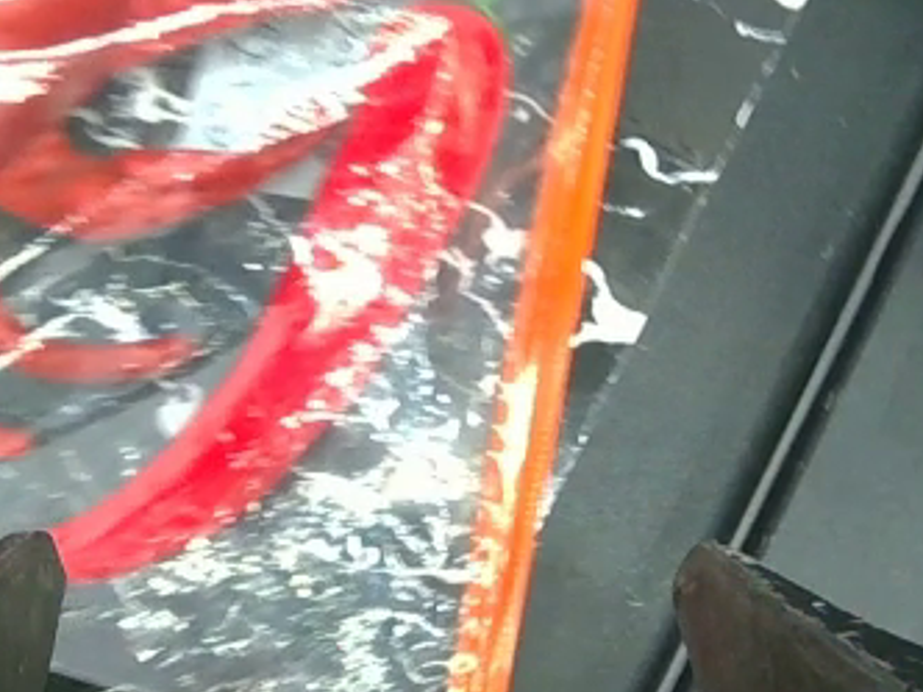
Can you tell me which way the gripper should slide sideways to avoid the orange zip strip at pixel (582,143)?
left
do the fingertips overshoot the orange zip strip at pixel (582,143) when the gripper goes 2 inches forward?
no
